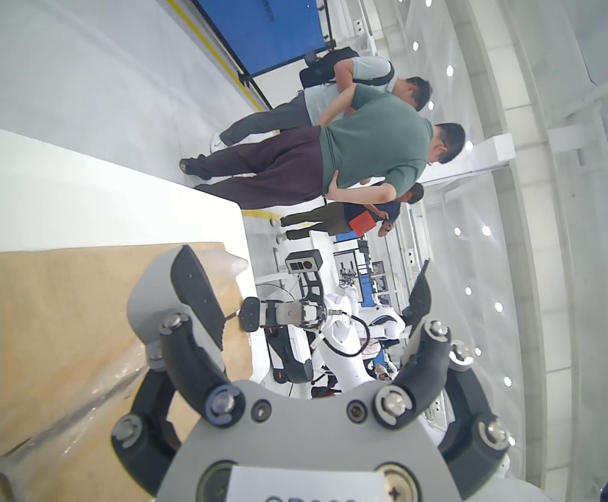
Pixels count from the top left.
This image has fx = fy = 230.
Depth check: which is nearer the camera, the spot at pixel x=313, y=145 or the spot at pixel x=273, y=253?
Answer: spot at pixel x=313, y=145
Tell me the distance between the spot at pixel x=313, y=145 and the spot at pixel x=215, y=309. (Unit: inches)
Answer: 45.2
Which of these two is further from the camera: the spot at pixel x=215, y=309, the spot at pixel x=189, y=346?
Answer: spot at pixel x=215, y=309
